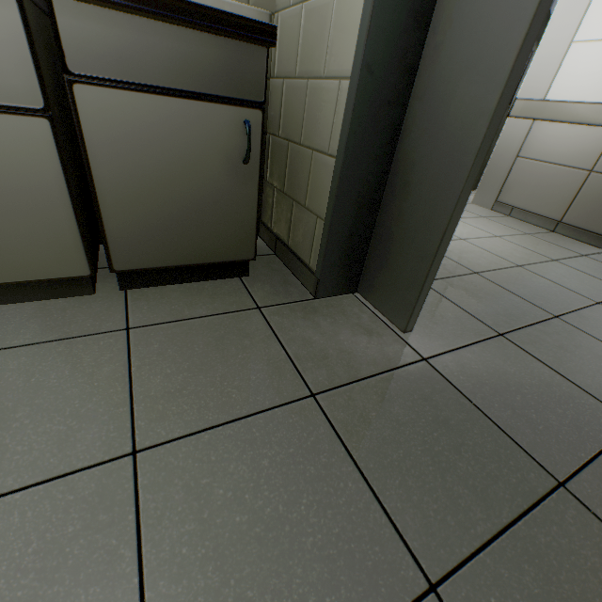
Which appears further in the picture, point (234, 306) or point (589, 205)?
point (589, 205)

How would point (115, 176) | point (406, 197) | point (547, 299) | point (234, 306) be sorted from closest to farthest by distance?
point (115, 176)
point (406, 197)
point (234, 306)
point (547, 299)

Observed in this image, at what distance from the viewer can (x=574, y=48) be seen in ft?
9.42

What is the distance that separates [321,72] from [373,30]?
296mm

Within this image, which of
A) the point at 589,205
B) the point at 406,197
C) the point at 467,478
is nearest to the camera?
the point at 467,478

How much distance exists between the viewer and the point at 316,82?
47.7 inches

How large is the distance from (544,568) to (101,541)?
3.02ft

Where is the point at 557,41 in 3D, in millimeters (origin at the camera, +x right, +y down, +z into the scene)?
(2510, -2537, 2947)

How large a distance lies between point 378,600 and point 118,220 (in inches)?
51.0

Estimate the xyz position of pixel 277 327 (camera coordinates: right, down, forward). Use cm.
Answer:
(-9, 11, 121)

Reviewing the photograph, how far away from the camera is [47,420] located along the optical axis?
77cm

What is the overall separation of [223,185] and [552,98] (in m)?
3.78

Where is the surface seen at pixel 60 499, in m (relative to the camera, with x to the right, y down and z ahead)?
(-0.51, 0.42, 0.63)

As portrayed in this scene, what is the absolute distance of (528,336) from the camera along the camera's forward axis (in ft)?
4.64

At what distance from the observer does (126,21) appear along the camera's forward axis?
84 cm

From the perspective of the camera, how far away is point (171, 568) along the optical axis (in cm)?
57

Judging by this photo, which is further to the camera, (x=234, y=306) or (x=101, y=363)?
(x=234, y=306)

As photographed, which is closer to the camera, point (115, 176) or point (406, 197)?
point (115, 176)

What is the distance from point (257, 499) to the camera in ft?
2.24

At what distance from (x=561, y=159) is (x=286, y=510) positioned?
408 cm

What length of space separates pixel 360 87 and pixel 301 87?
436 mm

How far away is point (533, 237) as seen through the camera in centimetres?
292

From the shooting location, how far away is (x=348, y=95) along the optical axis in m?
1.04
